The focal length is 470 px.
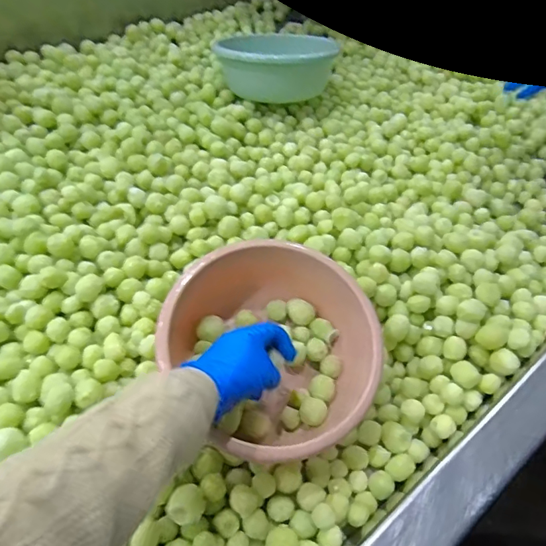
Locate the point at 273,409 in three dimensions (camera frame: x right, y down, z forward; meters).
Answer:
(0.001, 0.160, 0.554)

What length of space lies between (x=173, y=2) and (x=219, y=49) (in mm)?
314

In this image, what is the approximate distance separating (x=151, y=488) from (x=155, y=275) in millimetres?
350

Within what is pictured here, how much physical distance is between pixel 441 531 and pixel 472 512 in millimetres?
33

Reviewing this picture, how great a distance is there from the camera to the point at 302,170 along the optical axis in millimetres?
804

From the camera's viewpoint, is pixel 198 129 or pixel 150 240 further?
pixel 198 129

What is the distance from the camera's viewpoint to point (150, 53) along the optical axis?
0.97m

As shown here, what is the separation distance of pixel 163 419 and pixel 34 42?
914 mm

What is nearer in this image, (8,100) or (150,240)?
(150,240)

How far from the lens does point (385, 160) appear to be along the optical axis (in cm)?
83.9

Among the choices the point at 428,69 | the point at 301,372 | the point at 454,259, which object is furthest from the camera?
the point at 428,69

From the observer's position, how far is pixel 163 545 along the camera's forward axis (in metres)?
0.46

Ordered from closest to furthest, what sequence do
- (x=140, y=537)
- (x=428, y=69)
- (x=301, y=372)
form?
(x=140, y=537), (x=301, y=372), (x=428, y=69)

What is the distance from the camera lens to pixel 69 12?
96.6 cm

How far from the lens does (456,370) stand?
58.8 centimetres

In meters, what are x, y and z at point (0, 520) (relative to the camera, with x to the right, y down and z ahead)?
(-0.137, 0.124, 0.238)

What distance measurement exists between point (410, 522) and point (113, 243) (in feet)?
1.66

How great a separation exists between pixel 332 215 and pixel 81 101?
47.4 cm

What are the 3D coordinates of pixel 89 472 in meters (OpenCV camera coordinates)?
(-0.113, 0.123, 0.292)

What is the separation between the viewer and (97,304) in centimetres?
57.8

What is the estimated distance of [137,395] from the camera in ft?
1.16

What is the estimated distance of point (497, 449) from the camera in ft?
1.44

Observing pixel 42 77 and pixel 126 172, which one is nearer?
pixel 126 172
